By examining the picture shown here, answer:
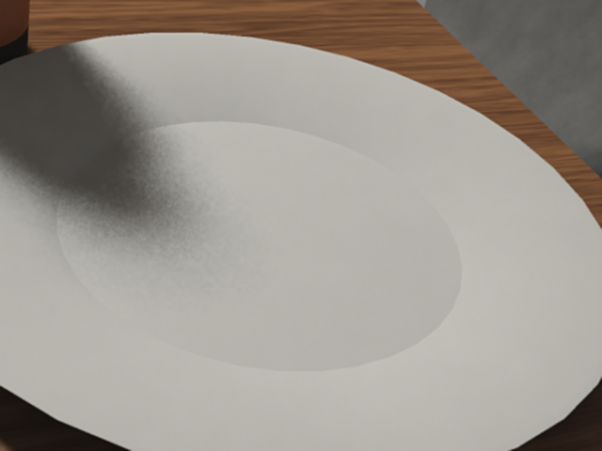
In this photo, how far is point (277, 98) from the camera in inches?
16.59

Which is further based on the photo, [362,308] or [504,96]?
[504,96]

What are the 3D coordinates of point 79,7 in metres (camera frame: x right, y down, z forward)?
(-0.096, -0.095, 0.474)

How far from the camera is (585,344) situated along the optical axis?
324mm

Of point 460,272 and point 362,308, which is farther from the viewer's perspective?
point 460,272

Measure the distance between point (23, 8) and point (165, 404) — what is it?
0.636 ft

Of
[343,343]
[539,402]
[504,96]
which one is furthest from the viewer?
[504,96]

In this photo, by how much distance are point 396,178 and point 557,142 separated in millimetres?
92

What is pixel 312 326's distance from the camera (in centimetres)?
32.3

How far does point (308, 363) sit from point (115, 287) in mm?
62

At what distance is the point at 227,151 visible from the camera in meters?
0.393

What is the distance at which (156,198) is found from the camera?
1.185 feet

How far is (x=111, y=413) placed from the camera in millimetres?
267

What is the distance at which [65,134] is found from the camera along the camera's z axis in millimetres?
375

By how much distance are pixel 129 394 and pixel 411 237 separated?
13.0 cm

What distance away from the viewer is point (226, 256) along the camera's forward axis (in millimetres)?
343

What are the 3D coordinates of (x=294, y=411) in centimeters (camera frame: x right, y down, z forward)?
(-0.2, 4.8, 28.4)
